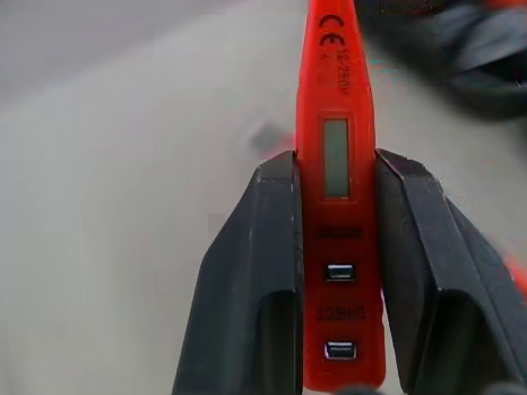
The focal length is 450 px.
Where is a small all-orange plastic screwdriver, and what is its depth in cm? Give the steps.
Pixel: (336, 142)
Edges: (296, 133), (373, 130)
Apparent size = √((373 - 296)² + (133 - 130)²) = 77 px
Actual size ≈ 1.5 cm
Depth = focal length × actual size / apparent size = 450 × 1.5 / 77 = 8.8 cm
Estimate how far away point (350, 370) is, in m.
0.088
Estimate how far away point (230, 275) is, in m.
0.063
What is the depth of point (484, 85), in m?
0.195
